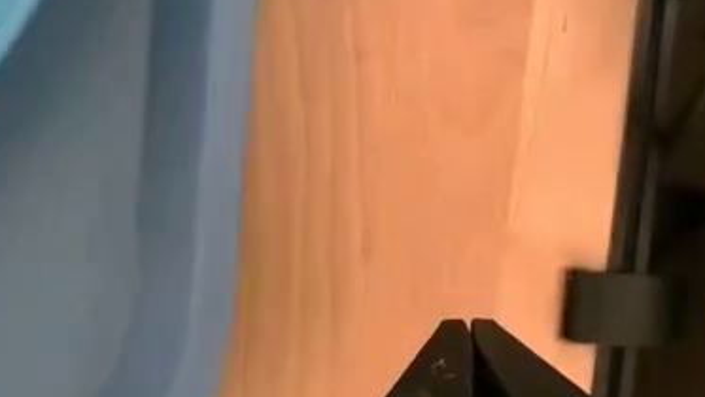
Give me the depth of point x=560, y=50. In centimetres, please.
20.7
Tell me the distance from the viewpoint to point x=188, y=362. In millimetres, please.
155
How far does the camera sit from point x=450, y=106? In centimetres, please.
19.0
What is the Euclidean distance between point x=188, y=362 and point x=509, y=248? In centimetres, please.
10.3
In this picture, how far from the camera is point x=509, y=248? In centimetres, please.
19.4
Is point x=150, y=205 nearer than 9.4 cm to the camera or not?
no
